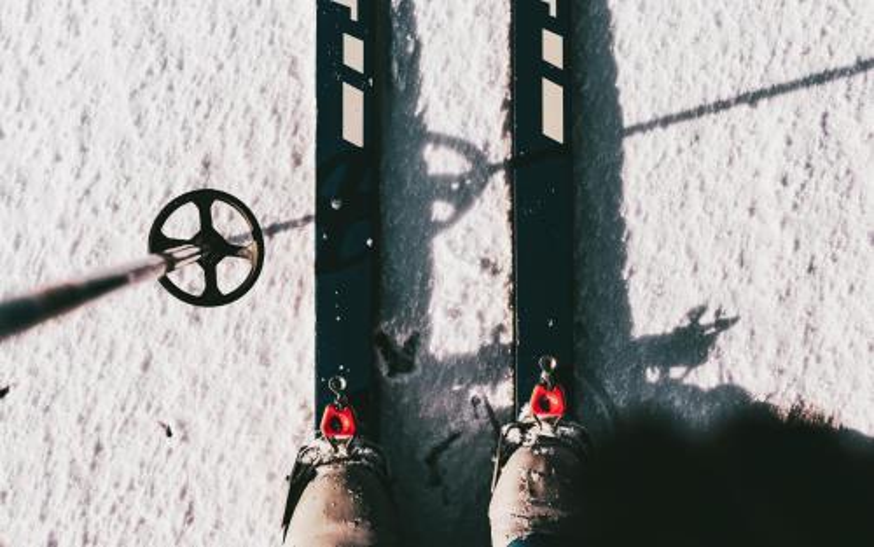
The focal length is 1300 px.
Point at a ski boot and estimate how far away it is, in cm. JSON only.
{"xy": [339, 488], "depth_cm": 133.1}
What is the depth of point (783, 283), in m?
1.38
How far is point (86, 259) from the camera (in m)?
1.42
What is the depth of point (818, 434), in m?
1.37
